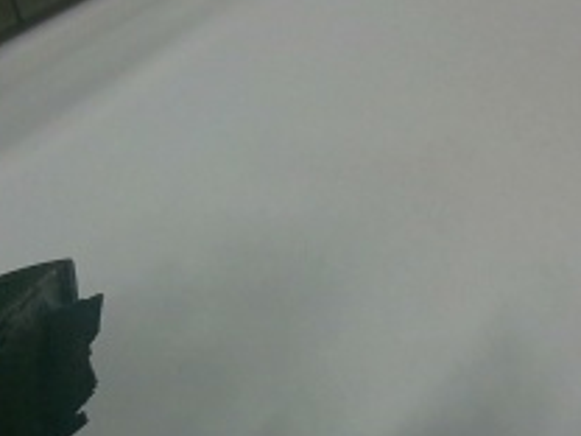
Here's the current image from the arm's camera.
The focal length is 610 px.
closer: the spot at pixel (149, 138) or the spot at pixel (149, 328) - the spot at pixel (149, 328)
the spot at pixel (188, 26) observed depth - 21 cm
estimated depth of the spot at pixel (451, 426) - 14 cm
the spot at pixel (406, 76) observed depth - 21 cm
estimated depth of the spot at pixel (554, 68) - 22 cm
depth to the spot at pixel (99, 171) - 18 cm
